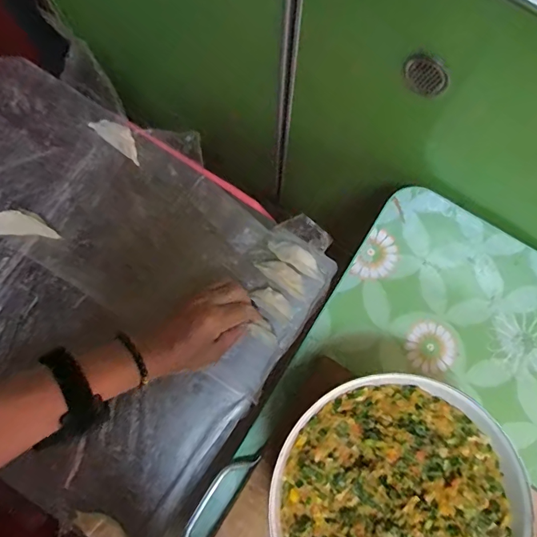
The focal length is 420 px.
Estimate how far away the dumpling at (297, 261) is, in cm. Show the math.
Edge pixels: (269, 242), (319, 273)
Actual size ≈ 6.8 cm
Apparent size = √((319 - 269)² + (273 - 242)²) = 59 px
Depth = focal length × actual size / apparent size = 420 × 6.8 / 59 = 48.4 cm
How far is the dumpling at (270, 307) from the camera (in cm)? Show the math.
Edge pixels: (260, 288), (286, 322)
Actual size ≈ 4.8 cm
Apparent size = √((286 - 260)² + (322 - 288)²) = 43 px
Depth = focal length × actual size / apparent size = 420 × 4.8 / 43 = 46.9 cm
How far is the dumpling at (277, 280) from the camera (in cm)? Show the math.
Edge pixels: (257, 264), (301, 297)
Actual size ≈ 6.4 cm
Apparent size = √((301 - 257)² + (297 - 264)²) = 55 px
Depth = focal length × actual size / apparent size = 420 × 6.4 / 55 = 48.9 cm
